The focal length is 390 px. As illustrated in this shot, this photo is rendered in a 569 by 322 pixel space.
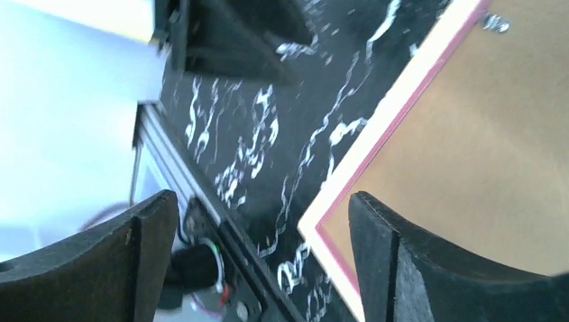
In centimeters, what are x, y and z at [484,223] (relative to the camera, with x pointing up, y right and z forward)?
(-3.8, 12.4, 24.3)

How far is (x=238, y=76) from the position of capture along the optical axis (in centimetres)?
27.3

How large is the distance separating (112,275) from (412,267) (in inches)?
2.59

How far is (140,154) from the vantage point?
0.727 meters

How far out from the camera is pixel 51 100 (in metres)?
0.585

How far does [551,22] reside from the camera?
0.206 meters

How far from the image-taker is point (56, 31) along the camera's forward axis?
0.526 metres

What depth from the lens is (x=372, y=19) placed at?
0.295 meters

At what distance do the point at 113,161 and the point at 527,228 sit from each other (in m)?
0.673

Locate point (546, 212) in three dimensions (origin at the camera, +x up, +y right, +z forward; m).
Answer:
(-0.029, 0.146, 0.218)

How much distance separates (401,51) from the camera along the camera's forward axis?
0.279 meters

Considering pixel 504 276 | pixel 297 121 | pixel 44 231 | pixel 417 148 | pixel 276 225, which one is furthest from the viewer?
pixel 44 231

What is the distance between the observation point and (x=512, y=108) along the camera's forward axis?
0.738 ft

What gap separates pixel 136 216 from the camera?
0.363 ft

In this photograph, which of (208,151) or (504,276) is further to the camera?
(208,151)

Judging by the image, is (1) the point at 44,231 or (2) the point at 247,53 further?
(1) the point at 44,231

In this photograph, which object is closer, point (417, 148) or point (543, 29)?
point (543, 29)

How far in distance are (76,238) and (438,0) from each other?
253 millimetres

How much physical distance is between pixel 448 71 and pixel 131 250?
222mm

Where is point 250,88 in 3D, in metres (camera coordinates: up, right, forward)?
(0.079, -0.038, 0.428)

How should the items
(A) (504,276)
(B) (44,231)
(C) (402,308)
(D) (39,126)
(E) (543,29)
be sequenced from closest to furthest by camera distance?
(A) (504,276), (C) (402,308), (E) (543,29), (D) (39,126), (B) (44,231)

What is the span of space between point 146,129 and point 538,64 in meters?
0.611

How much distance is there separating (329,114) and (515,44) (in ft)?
0.503
